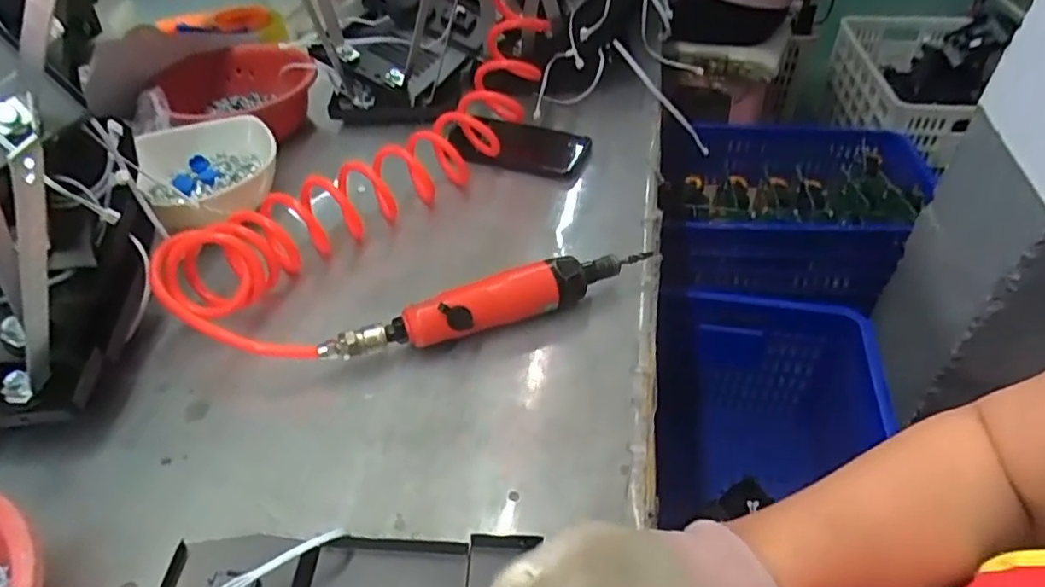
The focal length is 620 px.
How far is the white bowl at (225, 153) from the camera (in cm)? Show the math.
Edge pixels: (137, 185), (277, 155)
Actual size across the line of sight ~ 14.5 cm
Size in pixels = sqrt((277 - 137)**2 + (185 - 155)**2) = 143 px
Distance = focal length * actual size / size in pixels = 620 * 14.5 / 143 = 62.9 cm
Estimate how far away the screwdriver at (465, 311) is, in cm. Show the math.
Edge pixels: (318, 351), (651, 256)
Actual size across the line of sight ~ 26.9 cm
Size in pixels = sqrt((651 - 318)**2 + (351 - 256)**2) = 346 px
Distance = focal length * actual size / size in pixels = 620 * 26.9 / 346 = 48.2 cm
